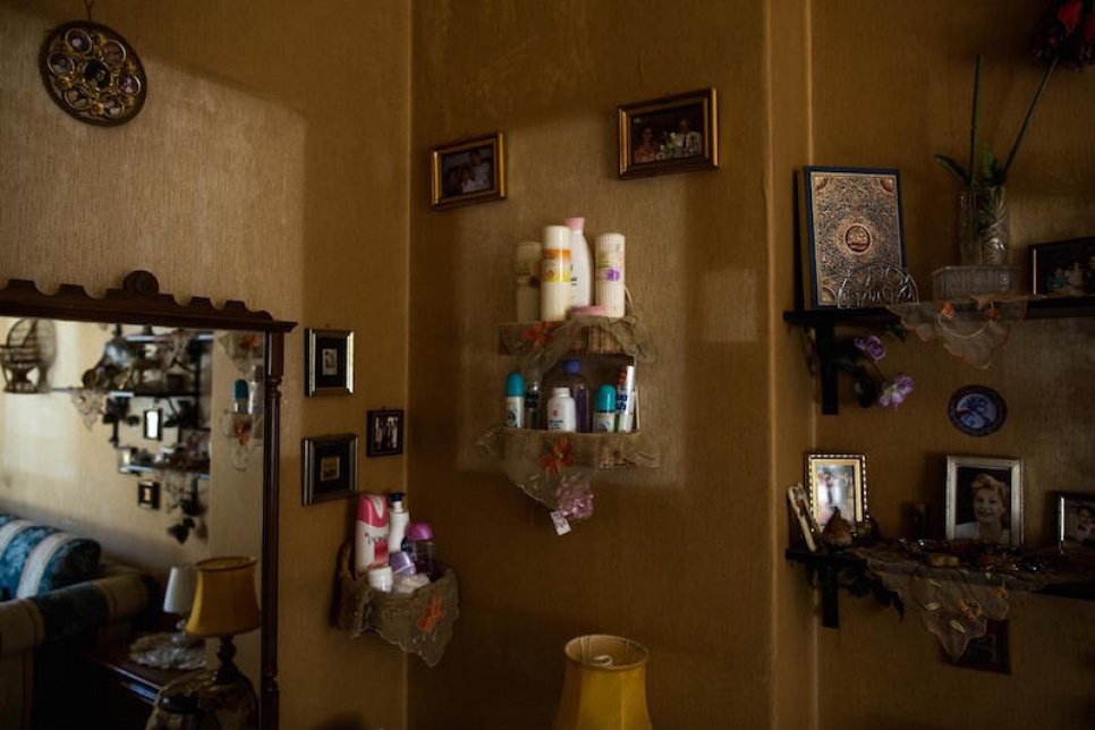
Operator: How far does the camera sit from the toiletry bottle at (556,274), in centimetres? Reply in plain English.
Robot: The distance between the lens and the toiletry bottle at (556,274) is 176.5 centimetres.
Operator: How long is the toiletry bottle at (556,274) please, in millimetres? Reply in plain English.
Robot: The maximum extent of the toiletry bottle at (556,274) is roughly 193 millimetres.
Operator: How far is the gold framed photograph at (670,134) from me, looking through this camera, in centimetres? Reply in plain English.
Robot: Measured from the camera, the gold framed photograph at (670,134) is 178.0 centimetres away.
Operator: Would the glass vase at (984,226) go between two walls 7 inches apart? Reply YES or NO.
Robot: YES
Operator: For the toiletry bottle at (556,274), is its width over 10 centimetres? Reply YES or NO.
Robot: NO
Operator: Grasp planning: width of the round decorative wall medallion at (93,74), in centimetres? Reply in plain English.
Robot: The round decorative wall medallion at (93,74) is roughly 20.5 centimetres across.
